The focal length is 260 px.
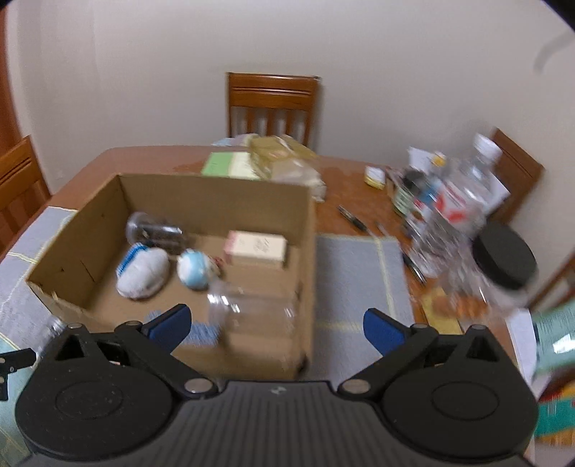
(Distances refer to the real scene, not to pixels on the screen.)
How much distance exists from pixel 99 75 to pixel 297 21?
3.389 feet

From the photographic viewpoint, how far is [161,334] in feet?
0.320

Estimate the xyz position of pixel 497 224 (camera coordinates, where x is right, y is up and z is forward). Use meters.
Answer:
(0.254, 0.026, 0.233)

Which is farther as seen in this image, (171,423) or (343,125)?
(343,125)

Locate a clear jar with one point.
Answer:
(251,312)

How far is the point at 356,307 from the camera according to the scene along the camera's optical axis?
1.057ft

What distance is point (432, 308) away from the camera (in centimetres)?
30.9

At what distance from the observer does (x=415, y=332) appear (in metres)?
0.086

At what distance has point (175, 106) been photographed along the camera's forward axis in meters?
1.092

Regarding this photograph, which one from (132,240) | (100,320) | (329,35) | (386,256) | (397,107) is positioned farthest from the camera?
(397,107)

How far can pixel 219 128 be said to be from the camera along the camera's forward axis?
116.4 centimetres

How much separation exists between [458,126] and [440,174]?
961mm

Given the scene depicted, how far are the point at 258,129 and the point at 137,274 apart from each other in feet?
3.247

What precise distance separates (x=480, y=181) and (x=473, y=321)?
169 millimetres

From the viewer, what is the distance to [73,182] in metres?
0.525

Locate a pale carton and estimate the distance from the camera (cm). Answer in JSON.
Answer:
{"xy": [257, 248], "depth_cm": 35.5}

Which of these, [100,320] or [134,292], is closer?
[100,320]

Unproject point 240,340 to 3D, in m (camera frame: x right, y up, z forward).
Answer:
(-0.042, -0.105, 0.282)

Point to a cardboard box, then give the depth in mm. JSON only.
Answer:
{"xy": [83, 212], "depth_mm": 274}

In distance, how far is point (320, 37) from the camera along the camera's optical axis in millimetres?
828
